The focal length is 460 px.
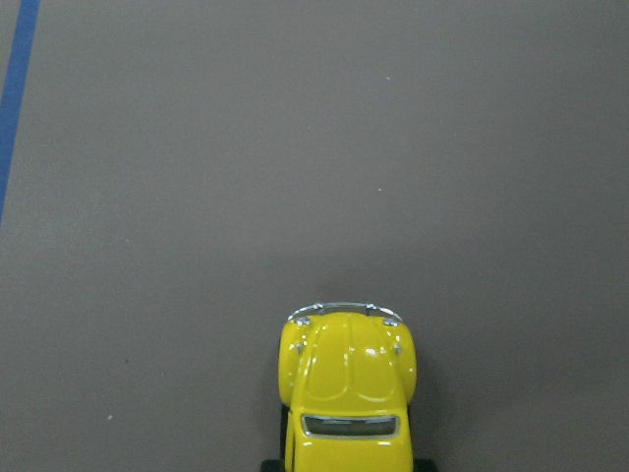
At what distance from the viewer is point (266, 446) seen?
0.562 ft

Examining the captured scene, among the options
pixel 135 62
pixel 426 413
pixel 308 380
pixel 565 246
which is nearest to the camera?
pixel 308 380

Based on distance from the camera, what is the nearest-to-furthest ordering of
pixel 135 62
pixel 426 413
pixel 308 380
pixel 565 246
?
pixel 308 380 → pixel 426 413 → pixel 565 246 → pixel 135 62

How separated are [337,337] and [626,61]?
0.228 meters

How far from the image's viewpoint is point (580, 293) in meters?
0.197

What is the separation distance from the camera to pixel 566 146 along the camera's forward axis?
0.223 metres

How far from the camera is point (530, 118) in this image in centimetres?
22.8

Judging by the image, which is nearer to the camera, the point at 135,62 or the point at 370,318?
the point at 370,318

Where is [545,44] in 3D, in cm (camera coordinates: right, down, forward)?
(12.5, -10.5, 24.6)

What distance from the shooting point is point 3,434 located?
0.169 metres

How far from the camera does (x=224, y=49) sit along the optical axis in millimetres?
236

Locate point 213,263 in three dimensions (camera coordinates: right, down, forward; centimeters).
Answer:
(-4.3, 1.1, 19.6)

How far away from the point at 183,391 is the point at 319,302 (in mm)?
64

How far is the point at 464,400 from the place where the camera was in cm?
18.0

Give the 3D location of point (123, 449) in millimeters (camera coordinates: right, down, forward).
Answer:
(-71, 79, 169)

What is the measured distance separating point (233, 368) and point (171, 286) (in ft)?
0.141

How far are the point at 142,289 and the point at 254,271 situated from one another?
0.046 meters

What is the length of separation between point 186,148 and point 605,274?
198 mm

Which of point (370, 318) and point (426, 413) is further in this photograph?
point (426, 413)

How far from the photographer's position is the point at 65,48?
233 millimetres

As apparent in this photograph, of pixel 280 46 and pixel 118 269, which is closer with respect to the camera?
pixel 118 269

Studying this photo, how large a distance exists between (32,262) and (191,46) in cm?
13.0

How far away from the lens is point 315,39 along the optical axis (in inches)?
9.48
